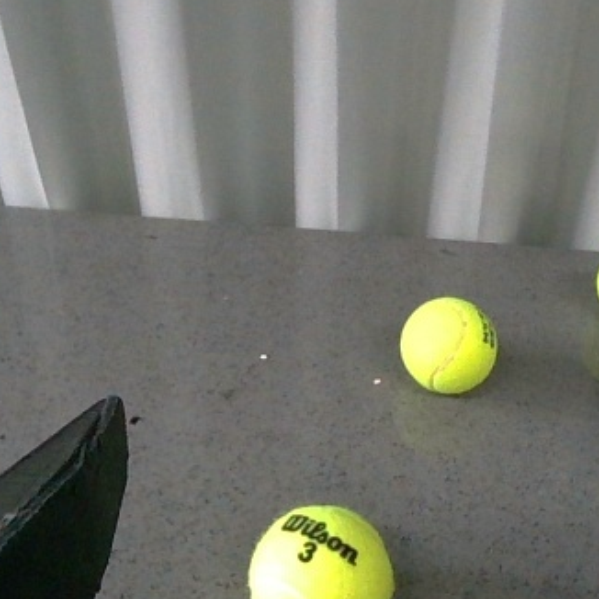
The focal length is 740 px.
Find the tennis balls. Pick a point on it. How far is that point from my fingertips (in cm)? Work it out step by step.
Where the fingertips would meet: pixel (418, 429), depth ≈ 10.2 cm
Tennis balls: pixel (320, 581), depth ≈ 32.7 cm
Ahead = object depth − fingertip depth = 32.7 − 10.2 = 22.5 cm
Right of the fingertips ≈ -2.4 cm
Down from the fingertips ≈ 11.6 cm
Straight-line distance = √(ahead² + right² + down²) = √(22.5² + (-2.4)² + 11.6²) = 25.4 cm
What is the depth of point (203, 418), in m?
0.487
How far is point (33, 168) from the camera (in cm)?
70.2
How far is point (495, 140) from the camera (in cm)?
65.3
